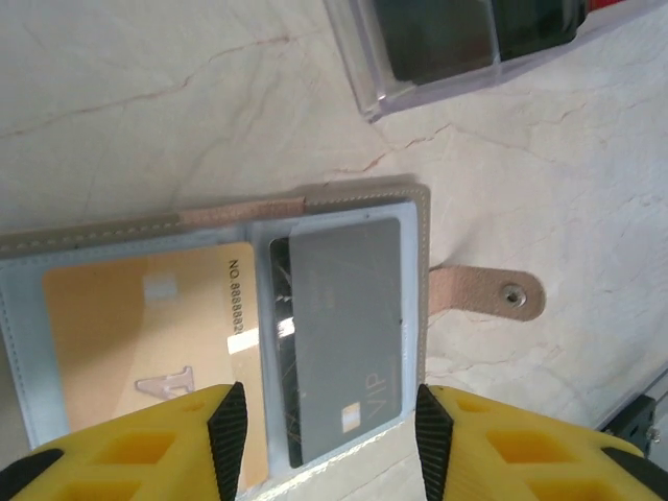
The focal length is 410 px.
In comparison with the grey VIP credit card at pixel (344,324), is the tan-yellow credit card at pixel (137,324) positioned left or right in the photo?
left
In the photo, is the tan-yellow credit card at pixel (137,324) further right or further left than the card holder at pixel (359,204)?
left
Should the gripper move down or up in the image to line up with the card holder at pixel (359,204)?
up
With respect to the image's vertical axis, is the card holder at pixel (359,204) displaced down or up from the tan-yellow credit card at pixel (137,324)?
up
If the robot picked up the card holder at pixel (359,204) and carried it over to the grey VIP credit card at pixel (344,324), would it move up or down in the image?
down
